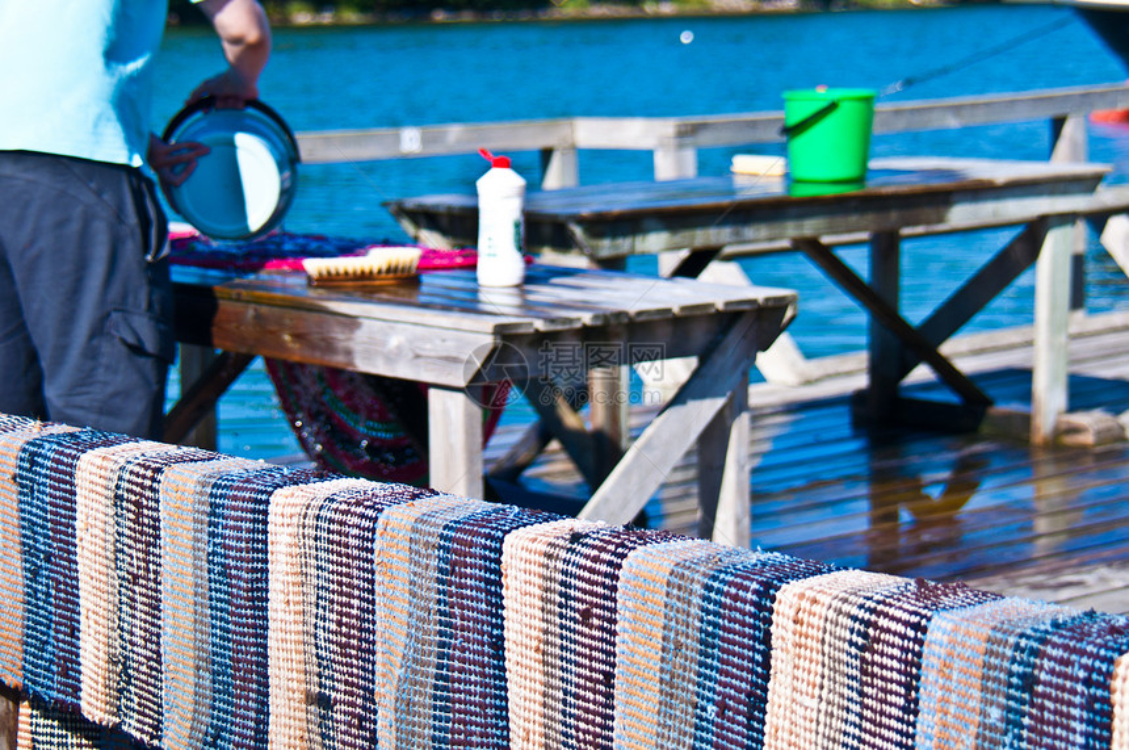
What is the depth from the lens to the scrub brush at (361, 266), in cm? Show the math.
Edge pixels: (303, 267), (417, 265)
Physical span across the view ≈ 28.1 cm
Span in pixels = √((417 - 303)² + (267 - 265)²) = 114 px
Focal length ≈ 3080 px
Depth = focal length × physical span / span in pixels = 3080 × 28.1 / 114 = 759.2 cm
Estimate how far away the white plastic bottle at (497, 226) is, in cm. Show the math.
Edge pixels: (500, 155), (500, 286)
Physical span across the view ≈ 30.8 cm
Span in pixels = 286 - 155 = 131 px
Depth = focal length × physical span / span in pixels = 3080 × 30.8 / 131 = 724.2 cm
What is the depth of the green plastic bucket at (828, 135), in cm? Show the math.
Edge pixels: (829, 87), (829, 183)
Physical span across the view ≈ 31.0 cm
Span in pixels = 183 - 87 = 96 px
Depth = focal length × physical span / span in pixels = 3080 × 31.0 / 96 = 994.6 cm
